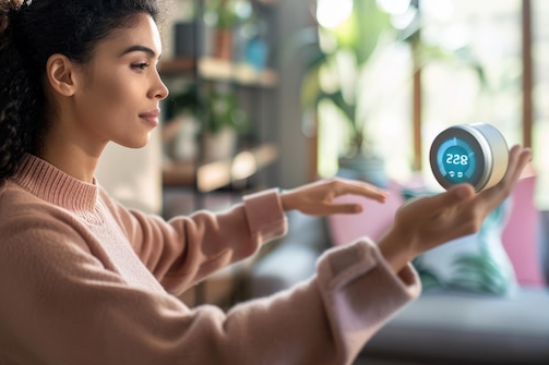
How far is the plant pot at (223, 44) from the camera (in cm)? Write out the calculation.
Edge pixels: (224, 28), (222, 59)
Real span ≈ 12.7 cm
Apparent span = sqrt((224 - 222)^2 + (59 - 28)^2) = 31 px
Focal length ≈ 650 px
Distance from the camera = focal length * real span / apparent span = 650 * 12.7 / 31 = 266.3 cm
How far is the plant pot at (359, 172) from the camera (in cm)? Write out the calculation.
Edge pixels: (338, 161), (385, 173)
Real span ≈ 20.1 cm
Apparent span = sqrt((385 - 338)^2 + (173 - 161)^2) = 49 px
Distance from the camera = focal length * real span / apparent span = 650 * 20.1 / 49 = 266.6 cm
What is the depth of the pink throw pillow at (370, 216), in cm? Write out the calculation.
Edge pixels: (328, 216), (403, 203)
Real span ≈ 26.9 cm
Apparent span = sqrt((403 - 328)^2 + (216 - 203)^2) = 76 px
Distance from the camera = focal length * real span / apparent span = 650 * 26.9 / 76 = 230.1 cm
